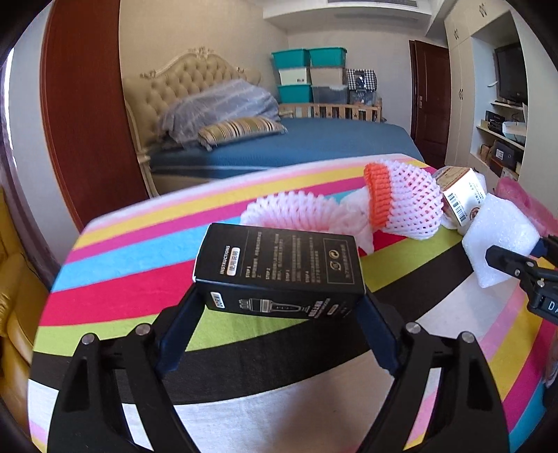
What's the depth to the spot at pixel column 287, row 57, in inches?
103.9 in.
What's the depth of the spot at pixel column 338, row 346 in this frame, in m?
0.137 m.
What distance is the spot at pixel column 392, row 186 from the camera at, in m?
0.189 m.
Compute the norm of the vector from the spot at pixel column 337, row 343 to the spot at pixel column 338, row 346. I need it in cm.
0.3 cm.
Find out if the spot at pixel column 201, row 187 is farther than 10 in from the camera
Yes.
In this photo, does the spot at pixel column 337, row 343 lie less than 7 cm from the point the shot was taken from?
No.
